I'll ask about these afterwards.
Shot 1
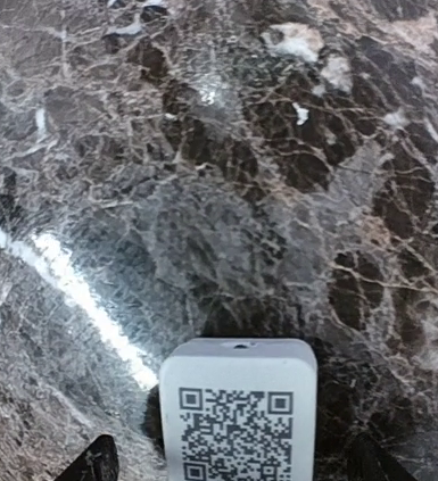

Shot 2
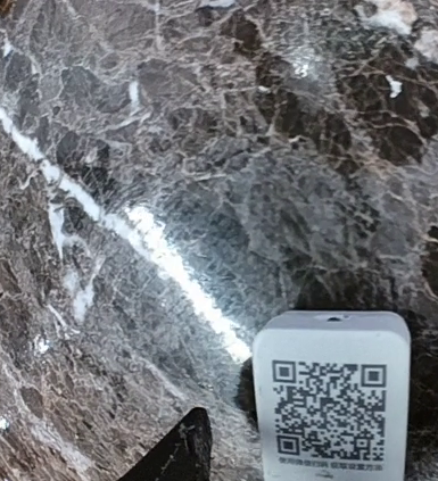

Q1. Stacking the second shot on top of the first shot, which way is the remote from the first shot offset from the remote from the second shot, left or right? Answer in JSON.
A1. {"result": "left"}

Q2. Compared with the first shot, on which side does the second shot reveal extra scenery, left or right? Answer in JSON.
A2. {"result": "left"}

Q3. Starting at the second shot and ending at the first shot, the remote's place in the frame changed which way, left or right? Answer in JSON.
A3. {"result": "left"}

